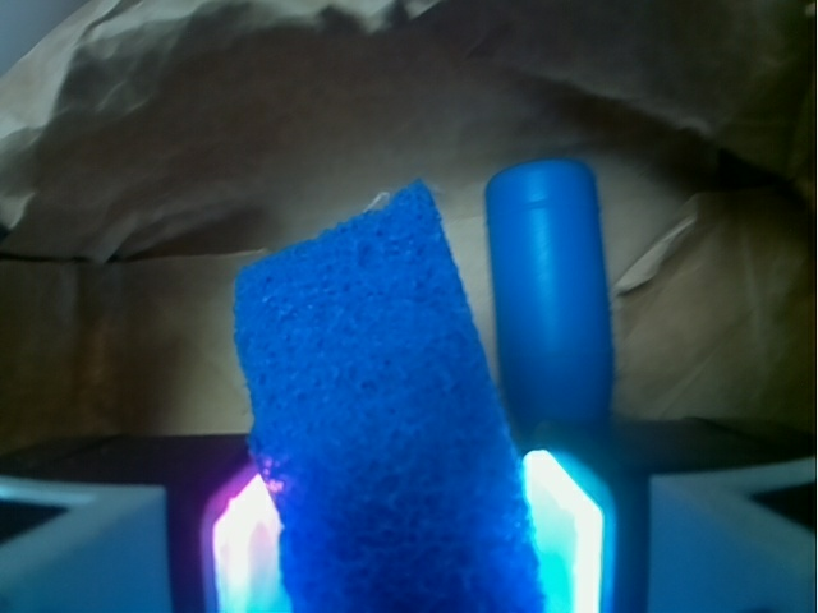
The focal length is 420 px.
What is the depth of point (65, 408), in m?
0.162
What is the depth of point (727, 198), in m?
0.124
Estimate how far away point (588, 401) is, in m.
0.115
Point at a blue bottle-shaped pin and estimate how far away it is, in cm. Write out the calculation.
Pixel: (555, 345)
Edge pixels: (495, 299), (607, 290)
Apparent size = √((607 - 495)² + (299 - 290)²) = 112 px
Real size ≈ 3.1 cm
Depth = focal length · real size / apparent size = 420 · 3.1 / 112 = 11.6 cm
